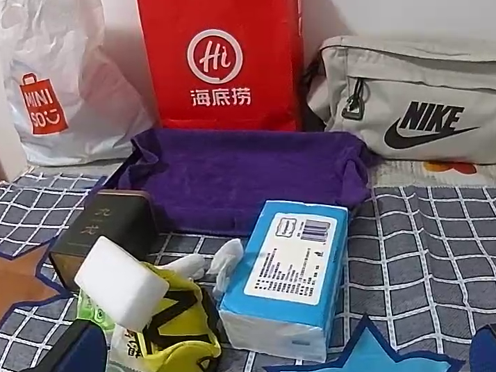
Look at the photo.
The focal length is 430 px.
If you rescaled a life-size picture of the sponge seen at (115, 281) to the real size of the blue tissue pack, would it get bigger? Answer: yes
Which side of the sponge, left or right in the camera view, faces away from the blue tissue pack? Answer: left
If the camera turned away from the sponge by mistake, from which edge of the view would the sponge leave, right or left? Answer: left
